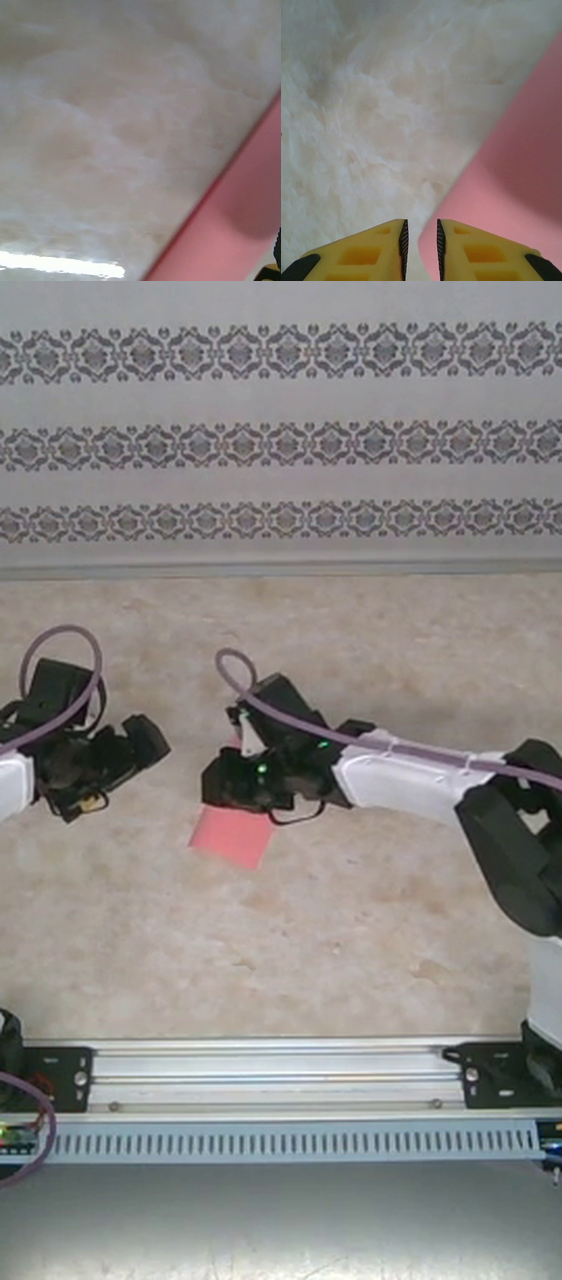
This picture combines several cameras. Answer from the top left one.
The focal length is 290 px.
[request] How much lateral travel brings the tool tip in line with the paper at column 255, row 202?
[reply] 0.097 m right
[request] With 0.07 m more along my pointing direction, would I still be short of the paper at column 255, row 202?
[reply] yes
